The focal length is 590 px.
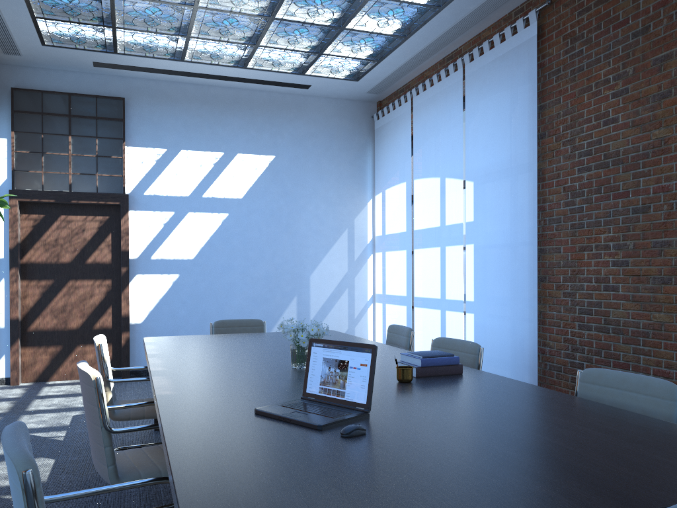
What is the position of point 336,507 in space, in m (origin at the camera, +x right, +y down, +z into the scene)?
(-0.01, 0.56, 1.41)

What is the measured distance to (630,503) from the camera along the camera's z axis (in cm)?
143

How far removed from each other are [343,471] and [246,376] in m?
1.66

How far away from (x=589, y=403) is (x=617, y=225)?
2.51 meters

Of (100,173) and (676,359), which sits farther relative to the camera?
(100,173)

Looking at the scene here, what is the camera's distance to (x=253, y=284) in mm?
8373

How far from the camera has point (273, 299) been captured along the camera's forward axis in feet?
27.8

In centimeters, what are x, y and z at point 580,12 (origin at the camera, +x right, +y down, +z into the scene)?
(204, -223, 493)

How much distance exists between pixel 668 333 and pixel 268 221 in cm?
557

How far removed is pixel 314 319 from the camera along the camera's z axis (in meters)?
8.68

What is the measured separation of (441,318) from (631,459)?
525cm

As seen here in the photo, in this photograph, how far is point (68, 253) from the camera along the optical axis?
7615 mm

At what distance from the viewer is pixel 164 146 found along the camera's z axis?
313 inches

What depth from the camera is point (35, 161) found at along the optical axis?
24.2 feet

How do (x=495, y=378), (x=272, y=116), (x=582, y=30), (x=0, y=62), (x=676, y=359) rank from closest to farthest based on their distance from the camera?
(x=495, y=378) → (x=676, y=359) → (x=582, y=30) → (x=0, y=62) → (x=272, y=116)

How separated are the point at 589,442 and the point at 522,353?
12.3 feet

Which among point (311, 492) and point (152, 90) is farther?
point (152, 90)

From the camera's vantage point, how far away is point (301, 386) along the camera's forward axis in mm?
2934

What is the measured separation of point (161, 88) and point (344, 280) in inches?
146

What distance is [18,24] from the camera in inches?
242

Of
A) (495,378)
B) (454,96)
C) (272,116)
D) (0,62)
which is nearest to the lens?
(495,378)

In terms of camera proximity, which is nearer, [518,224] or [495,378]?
[495,378]

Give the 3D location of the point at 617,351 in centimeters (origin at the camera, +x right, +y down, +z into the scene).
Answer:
(218, 58, 458)
